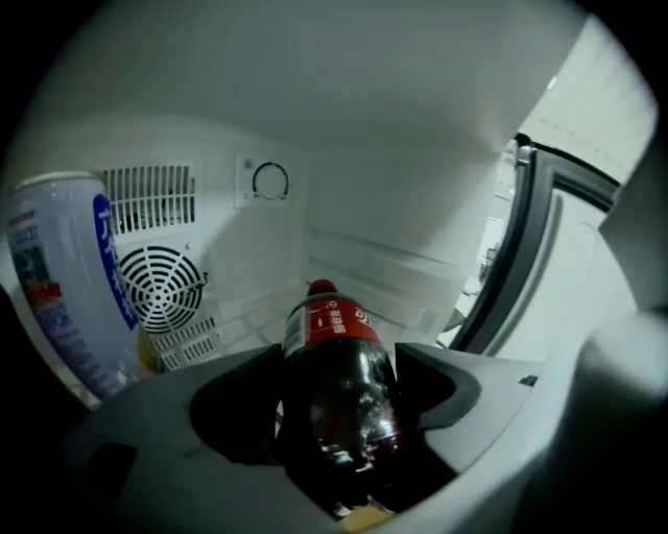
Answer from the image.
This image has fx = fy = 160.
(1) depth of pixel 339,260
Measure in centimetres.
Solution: 20.0
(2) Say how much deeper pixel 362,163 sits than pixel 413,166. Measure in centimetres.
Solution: 2.7
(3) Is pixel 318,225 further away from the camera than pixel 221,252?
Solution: Yes
